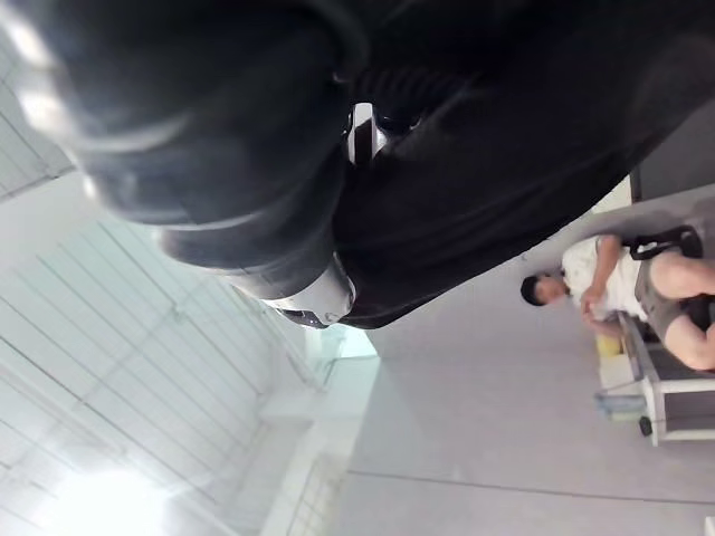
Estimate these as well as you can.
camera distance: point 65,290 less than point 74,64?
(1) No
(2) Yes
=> 1
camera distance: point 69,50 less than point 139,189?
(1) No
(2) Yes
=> 2
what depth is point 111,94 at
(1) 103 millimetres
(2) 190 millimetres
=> 1
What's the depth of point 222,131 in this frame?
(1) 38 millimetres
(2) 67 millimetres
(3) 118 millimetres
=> 3
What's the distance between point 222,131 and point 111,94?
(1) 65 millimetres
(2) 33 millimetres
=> 2
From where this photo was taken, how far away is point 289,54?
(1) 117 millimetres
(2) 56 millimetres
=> 1
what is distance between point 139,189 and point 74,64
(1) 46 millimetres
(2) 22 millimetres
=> 1
